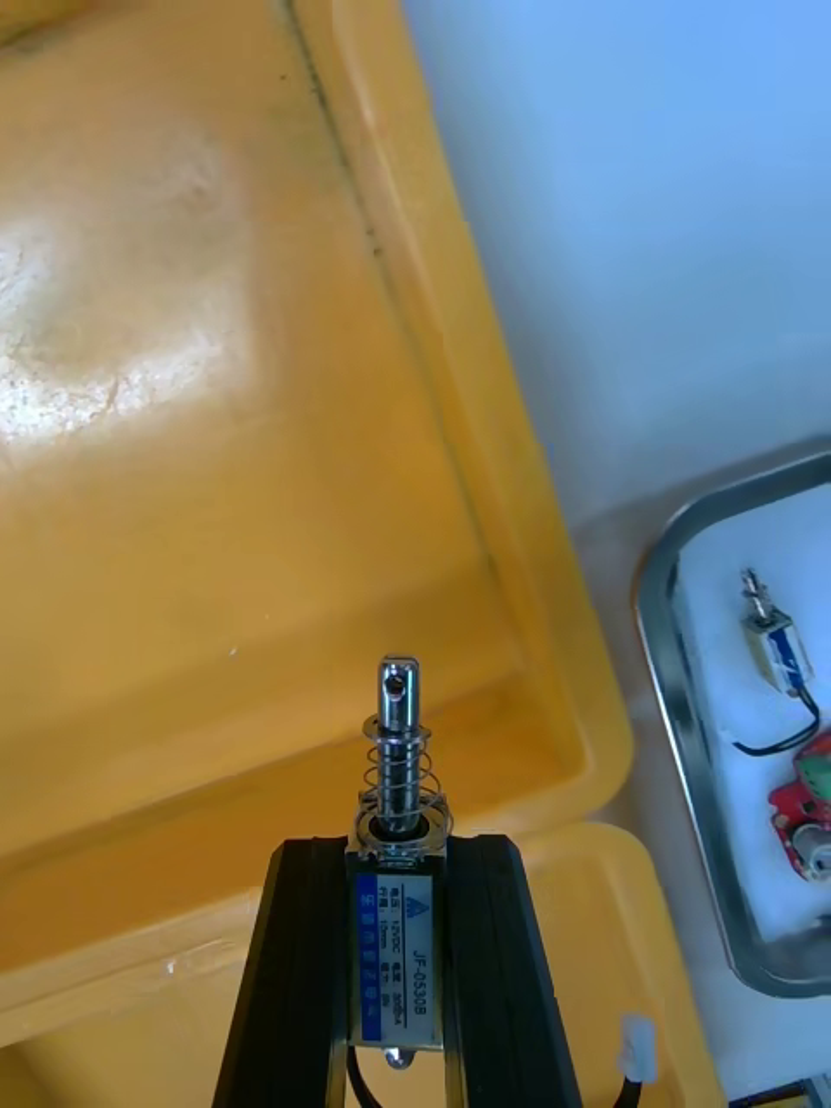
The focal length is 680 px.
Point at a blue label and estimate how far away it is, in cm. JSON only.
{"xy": [367, 887], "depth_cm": 9.4}
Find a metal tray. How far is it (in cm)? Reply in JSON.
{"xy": [804, 963], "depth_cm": 31.6}
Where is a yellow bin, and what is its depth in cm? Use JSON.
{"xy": [258, 383], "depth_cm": 24.3}
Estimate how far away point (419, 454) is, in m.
0.254
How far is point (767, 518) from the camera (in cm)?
26.6
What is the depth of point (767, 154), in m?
0.229
